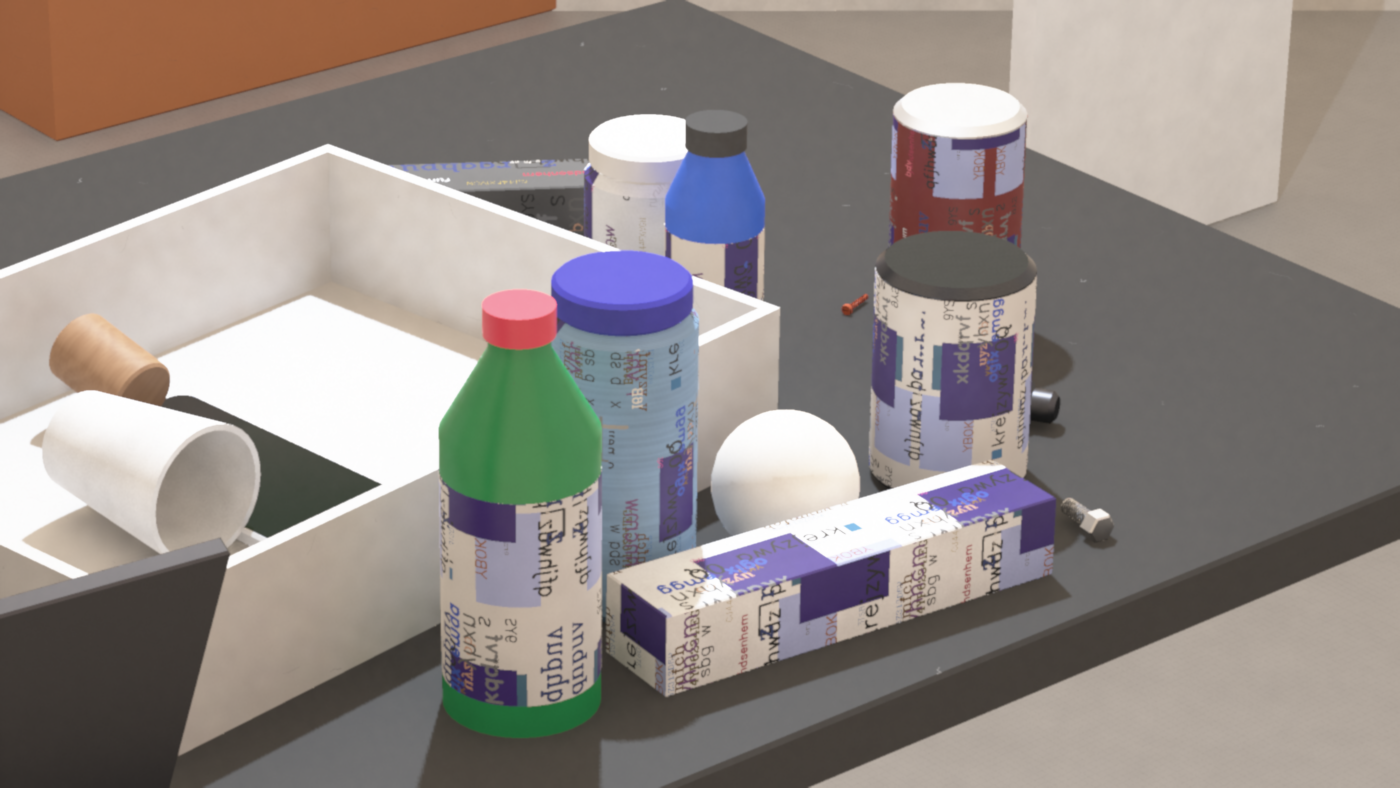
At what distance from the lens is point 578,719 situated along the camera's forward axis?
1728 mm

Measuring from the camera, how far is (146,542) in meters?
1.833

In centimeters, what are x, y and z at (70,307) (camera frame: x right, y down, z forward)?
(-30.3, -4.2, 199.4)

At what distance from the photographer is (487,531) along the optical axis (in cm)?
168.0

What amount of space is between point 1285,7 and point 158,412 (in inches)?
115.16

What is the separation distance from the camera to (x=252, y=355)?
2049 mm

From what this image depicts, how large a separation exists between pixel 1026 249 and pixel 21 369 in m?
0.542

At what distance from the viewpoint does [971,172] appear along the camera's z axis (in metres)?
2.022

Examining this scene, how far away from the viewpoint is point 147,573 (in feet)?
4.744

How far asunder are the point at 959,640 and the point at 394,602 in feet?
0.805

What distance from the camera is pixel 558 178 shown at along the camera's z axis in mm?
2146

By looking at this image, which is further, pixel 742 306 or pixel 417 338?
pixel 417 338

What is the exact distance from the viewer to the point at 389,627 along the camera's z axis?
178.2 cm

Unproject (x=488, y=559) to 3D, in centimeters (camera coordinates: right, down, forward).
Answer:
(-8.6, 6.7, 168.5)

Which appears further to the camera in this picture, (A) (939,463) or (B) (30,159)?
(B) (30,159)

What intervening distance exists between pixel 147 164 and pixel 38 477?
0.391 metres

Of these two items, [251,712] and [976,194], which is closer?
[251,712]
